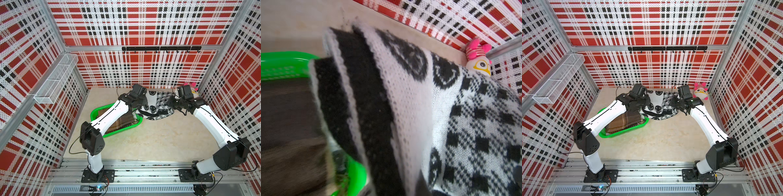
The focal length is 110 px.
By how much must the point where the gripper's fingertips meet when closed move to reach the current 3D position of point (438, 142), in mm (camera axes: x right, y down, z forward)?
(53, 5, 44)

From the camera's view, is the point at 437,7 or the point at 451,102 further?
the point at 437,7

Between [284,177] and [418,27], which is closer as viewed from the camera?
[284,177]

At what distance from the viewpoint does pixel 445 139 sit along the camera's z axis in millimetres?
146

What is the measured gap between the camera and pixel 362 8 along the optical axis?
35.8 centimetres

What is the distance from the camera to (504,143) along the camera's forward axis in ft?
0.456

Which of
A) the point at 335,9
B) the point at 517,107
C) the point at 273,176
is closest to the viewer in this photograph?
the point at 517,107

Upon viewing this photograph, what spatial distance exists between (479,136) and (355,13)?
1.409 feet

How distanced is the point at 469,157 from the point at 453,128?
0.039m

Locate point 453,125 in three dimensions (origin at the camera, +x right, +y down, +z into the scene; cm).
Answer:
(8.8, 3.6, 14.7)

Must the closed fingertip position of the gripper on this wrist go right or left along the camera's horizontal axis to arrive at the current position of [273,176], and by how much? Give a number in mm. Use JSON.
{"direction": "left", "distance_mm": 219}

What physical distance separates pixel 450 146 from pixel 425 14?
1.460 ft

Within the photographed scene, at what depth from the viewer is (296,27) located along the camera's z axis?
0.941ft

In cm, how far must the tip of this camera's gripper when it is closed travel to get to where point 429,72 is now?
7.7

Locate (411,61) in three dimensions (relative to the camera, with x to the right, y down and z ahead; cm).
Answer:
(1.4, -2.4, 7.7)

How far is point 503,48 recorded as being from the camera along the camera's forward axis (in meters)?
0.492

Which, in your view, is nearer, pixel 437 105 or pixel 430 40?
pixel 437 105

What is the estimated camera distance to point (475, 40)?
1.545 ft

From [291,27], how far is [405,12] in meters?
0.347

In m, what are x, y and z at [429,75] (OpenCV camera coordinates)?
(0.036, -0.020, 0.100)

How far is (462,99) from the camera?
5.61 inches

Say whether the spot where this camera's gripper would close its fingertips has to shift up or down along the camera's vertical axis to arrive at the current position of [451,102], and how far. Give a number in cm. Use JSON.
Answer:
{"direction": "up", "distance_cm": 4.4}

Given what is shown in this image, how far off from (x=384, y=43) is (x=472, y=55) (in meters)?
0.560

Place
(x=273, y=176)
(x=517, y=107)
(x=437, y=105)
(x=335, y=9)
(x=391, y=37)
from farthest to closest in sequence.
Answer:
(x=335, y=9) > (x=273, y=176) > (x=517, y=107) > (x=437, y=105) > (x=391, y=37)

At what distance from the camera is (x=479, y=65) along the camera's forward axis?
42.8cm

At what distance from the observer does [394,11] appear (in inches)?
15.85

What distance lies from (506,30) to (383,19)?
0.525m
